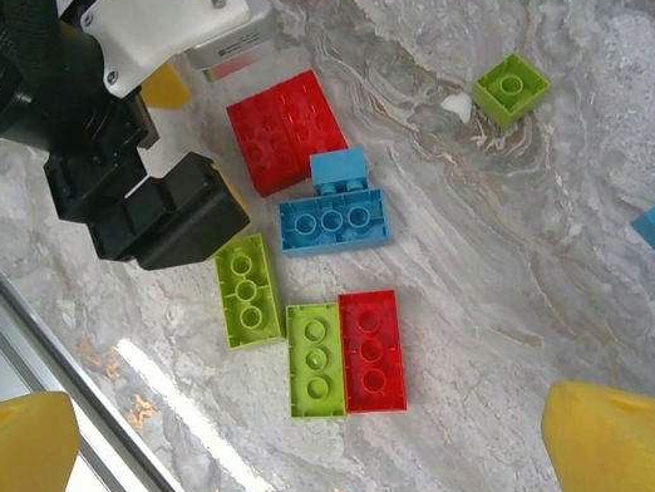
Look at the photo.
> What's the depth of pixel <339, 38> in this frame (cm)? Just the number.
34.4
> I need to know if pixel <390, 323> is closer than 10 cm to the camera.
No
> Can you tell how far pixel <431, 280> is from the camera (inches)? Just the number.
11.7
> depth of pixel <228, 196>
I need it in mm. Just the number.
223
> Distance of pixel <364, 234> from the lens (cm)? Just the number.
29.8
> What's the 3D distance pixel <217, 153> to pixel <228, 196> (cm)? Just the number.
12.5
